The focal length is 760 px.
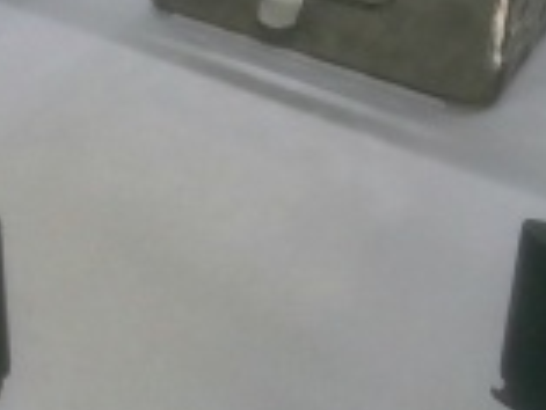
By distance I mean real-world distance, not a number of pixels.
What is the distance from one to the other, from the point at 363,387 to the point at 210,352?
0.04 m

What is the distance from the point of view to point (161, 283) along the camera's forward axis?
22.7 cm

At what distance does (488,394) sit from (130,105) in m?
0.16

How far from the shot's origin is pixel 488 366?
201mm

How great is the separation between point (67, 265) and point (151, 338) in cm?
4.1

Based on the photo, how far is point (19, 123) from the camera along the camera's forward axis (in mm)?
282

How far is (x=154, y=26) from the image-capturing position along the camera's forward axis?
1.027ft

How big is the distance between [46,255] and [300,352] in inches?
3.50

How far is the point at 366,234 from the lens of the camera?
232 millimetres

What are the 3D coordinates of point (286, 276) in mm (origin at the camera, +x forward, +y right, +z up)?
(224, 3, -21)

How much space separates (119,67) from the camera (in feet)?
0.97

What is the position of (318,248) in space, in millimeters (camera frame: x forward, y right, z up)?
(230, 13, -13)

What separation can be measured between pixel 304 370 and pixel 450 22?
0.379 feet

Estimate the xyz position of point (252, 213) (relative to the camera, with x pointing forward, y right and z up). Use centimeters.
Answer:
(24.1, -0.7, -0.3)

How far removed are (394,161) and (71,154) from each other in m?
0.11

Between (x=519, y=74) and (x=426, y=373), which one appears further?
(x=519, y=74)

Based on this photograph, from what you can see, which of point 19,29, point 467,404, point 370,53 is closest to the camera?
point 467,404

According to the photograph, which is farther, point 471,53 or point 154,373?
point 471,53

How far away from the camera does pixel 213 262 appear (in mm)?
230

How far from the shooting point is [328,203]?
0.24 metres

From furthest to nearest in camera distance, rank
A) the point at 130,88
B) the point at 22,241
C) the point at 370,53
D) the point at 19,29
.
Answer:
the point at 19,29 > the point at 130,88 > the point at 370,53 > the point at 22,241

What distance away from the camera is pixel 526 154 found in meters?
0.25
